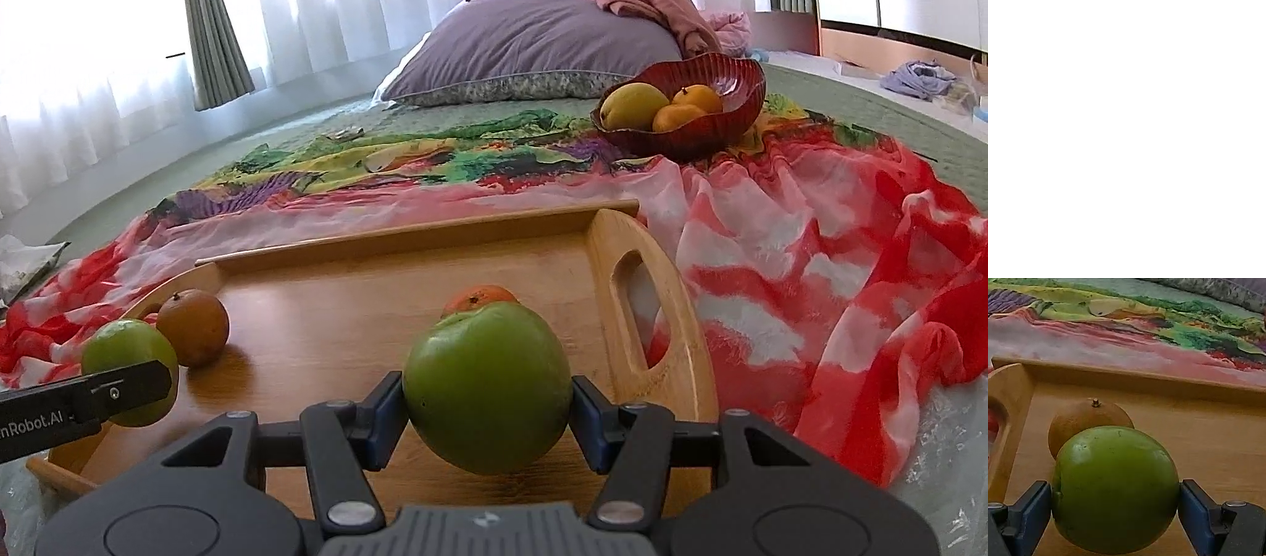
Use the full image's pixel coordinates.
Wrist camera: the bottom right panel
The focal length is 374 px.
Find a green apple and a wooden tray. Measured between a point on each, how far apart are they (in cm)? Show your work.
Green apple: pixel (1115, 489), depth ≈ 13.1 cm
Wooden tray: pixel (1218, 442), depth ≈ 28.2 cm
Difference across the image ≈ 7.9 cm
Depth difference = 28.2 - 13.1 = 15.1 cm
Total distance = sqrt(difference across the image^2 + depth difference^2) = sqrt(7.9^2 + 15.1^2) = 17.0 cm
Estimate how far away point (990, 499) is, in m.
0.186
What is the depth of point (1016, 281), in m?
0.668
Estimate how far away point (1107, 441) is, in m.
0.141
